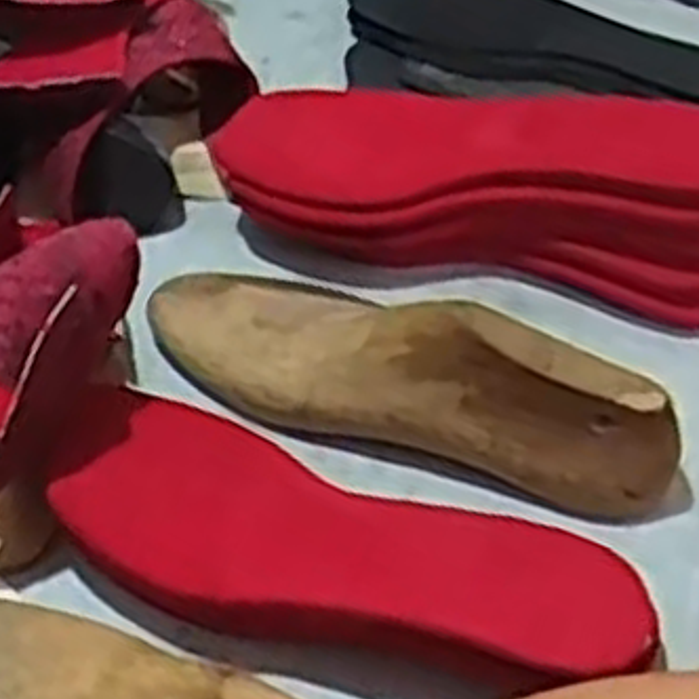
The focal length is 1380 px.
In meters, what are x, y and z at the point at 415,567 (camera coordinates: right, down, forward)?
(0.024, 0.080, 0.536)

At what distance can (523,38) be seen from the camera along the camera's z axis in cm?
79.6

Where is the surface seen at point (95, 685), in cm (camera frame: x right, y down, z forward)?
(-9.3, 12.2, 51.4)

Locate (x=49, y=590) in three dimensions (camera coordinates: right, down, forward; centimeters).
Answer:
(-12.7, 10.1, 58.9)

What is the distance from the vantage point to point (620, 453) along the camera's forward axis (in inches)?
23.48

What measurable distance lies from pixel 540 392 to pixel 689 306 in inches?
4.85

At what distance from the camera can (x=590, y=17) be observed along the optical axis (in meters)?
0.822

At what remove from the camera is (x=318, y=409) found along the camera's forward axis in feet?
2.056

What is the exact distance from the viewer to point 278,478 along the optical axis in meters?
0.574

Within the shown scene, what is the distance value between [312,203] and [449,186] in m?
0.066

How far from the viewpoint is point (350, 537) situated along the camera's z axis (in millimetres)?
550

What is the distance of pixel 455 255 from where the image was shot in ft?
2.258

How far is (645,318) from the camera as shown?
0.683 meters

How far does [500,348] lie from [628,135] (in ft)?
0.442

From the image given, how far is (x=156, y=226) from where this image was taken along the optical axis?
0.727 meters

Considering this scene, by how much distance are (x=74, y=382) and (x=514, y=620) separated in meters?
0.194

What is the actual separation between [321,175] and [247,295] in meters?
0.069
